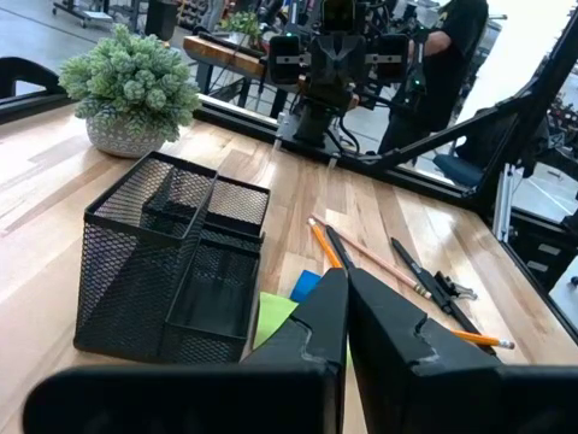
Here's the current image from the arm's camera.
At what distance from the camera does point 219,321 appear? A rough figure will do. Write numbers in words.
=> thirty centimetres
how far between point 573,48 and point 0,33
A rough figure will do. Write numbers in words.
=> four hundred forty-nine centimetres
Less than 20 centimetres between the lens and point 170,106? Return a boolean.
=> false
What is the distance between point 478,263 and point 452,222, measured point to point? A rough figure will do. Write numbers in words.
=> thirteen centimetres
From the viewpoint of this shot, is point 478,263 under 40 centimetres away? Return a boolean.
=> false
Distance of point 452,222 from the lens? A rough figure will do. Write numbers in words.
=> sixty-six centimetres
